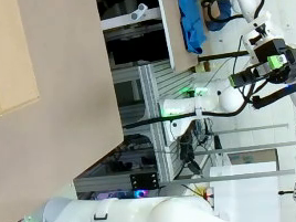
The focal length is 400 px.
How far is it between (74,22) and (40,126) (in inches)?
12.07

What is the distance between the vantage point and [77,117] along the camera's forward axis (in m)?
0.891

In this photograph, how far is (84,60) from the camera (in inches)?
37.80

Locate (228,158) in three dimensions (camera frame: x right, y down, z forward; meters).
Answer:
(0.528, 0.302, 2.580)

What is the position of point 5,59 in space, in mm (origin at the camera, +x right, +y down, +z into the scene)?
(-194, -74, 523)

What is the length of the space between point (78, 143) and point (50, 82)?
156 mm

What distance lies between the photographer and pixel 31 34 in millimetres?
766

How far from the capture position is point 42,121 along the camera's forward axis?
762 mm

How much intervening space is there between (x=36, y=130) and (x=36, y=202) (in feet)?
0.447

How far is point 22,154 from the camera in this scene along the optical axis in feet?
2.262

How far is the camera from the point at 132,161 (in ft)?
7.559

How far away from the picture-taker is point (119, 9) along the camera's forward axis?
2545 millimetres

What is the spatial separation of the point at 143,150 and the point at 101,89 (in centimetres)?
127.9

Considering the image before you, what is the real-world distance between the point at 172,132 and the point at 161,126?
0.328 ft

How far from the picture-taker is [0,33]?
519 mm

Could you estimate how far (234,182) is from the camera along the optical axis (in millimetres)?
1947

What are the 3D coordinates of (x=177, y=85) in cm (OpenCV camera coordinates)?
(16.2, -14.0, 218.9)
